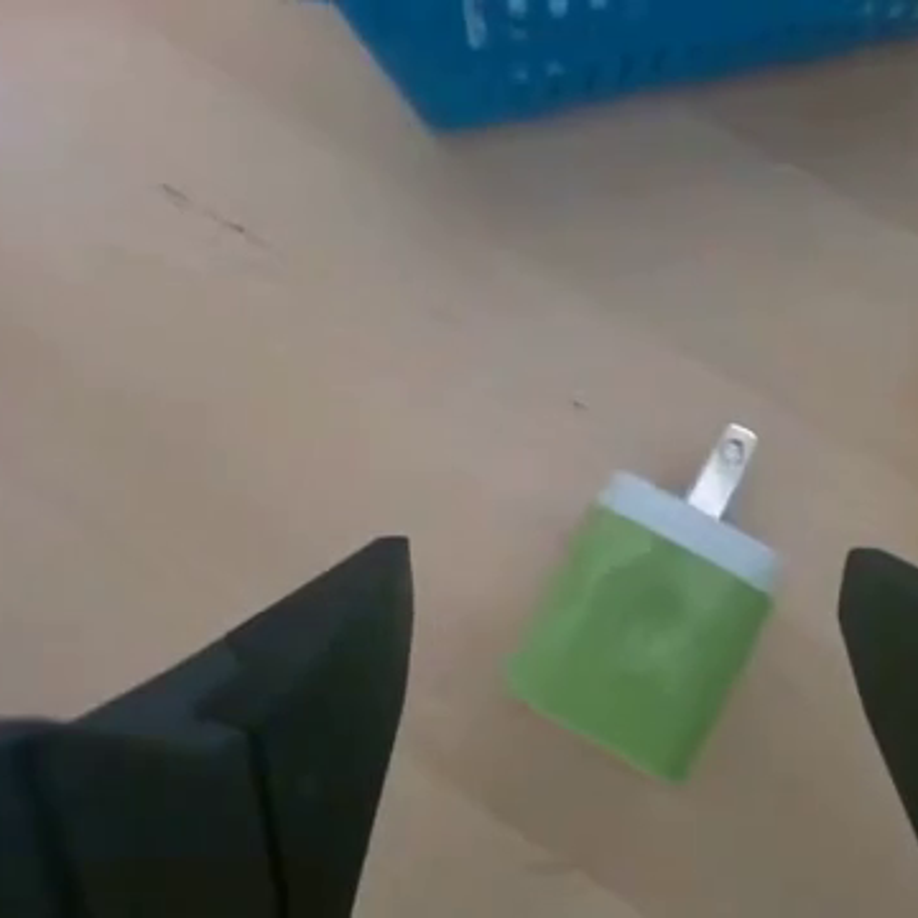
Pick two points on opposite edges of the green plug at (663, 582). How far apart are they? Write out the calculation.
True size ≈ 3.1 cm
Edges: (574, 536), (757, 632)
Apparent size = √((757 - 574)² + (632 - 536)²) = 207 px
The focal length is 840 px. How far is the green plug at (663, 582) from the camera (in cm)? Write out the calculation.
Distance from the camera = focal length × true size / apparent size = 840 × 3.1 / 207 = 12.6 cm
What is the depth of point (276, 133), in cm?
17.8
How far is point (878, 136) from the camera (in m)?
0.18
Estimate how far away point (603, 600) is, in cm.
12.5
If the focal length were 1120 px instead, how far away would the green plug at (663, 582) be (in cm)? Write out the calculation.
Distance from the camera = focal length × true size / apparent size = 1120 × 3.1 / 207 = 16.8 cm
